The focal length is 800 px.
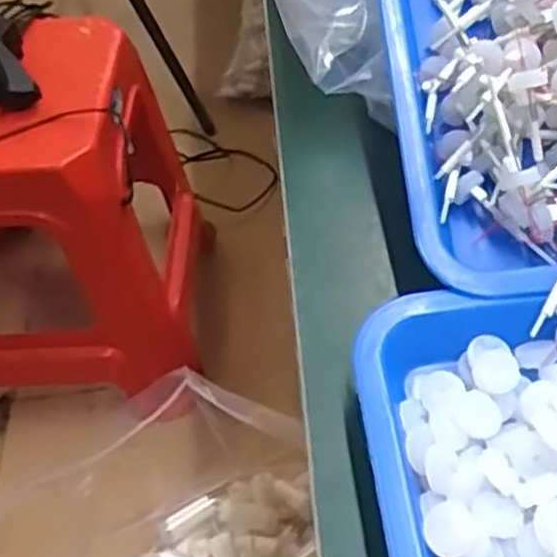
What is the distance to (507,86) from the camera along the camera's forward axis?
1.329 feet

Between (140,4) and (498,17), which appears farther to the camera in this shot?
(140,4)

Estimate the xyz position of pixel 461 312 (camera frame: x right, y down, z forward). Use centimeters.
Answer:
(8.9, 1.6, 38.4)

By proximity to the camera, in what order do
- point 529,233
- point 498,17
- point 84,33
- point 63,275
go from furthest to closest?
point 63,275
point 84,33
point 498,17
point 529,233

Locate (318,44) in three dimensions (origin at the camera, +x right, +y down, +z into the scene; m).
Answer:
(0.025, -0.148, 0.493)

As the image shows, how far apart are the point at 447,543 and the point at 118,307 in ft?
2.970

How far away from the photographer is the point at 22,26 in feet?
3.455

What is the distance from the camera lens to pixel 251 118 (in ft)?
5.579

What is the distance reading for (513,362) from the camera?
0.370 metres

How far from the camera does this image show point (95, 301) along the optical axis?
1.155 metres

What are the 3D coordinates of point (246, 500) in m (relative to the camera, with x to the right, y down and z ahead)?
(-0.027, 0.191, 0.712)

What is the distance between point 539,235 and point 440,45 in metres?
0.128

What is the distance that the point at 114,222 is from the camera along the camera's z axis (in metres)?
1.024

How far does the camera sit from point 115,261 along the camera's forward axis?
3.578 feet

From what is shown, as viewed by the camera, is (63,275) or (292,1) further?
(63,275)

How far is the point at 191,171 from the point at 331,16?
1.092m

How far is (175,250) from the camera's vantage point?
1206mm

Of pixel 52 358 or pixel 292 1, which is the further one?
pixel 52 358

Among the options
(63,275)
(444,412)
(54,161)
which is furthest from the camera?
(63,275)

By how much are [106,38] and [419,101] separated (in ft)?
2.507

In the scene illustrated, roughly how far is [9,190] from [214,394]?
18.63 inches

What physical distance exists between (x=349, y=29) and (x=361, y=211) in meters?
0.126

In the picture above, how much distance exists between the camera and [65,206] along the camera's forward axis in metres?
0.970
